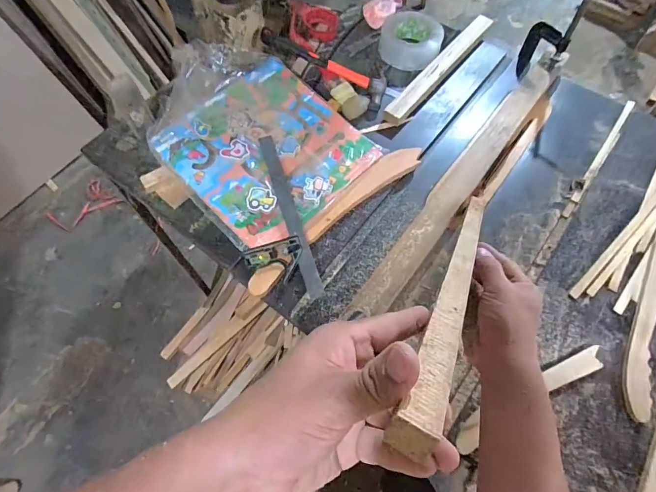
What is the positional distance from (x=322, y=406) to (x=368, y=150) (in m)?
0.59

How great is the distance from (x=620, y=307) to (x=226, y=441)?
65.8 centimetres

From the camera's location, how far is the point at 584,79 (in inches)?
83.98

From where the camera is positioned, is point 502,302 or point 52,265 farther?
point 52,265

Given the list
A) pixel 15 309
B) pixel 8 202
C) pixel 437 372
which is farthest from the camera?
pixel 8 202

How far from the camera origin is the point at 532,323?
39.8 cm

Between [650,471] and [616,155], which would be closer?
[650,471]

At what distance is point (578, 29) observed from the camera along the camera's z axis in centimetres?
216.6

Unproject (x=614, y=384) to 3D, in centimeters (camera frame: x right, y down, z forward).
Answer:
(41.1, 19.8, 56.6)

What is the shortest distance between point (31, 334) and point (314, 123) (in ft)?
4.45

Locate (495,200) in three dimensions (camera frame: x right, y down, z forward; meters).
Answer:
(0.301, -0.082, 0.709)

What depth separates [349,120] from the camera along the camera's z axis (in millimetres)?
784

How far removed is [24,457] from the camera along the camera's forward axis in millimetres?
1321

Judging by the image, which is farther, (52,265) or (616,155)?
(52,265)

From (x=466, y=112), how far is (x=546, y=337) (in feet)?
1.53

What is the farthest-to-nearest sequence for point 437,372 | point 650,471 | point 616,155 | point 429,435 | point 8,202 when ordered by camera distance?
point 8,202
point 616,155
point 650,471
point 437,372
point 429,435

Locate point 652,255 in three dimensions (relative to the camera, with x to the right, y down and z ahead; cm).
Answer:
(53.9, 1.6, 65.7)

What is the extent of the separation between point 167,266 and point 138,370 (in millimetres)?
397

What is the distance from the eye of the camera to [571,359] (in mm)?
586

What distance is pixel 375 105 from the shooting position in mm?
792

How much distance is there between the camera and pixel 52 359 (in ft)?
4.66

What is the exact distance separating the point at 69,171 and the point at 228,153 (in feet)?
4.40

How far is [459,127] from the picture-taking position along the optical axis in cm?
78.4
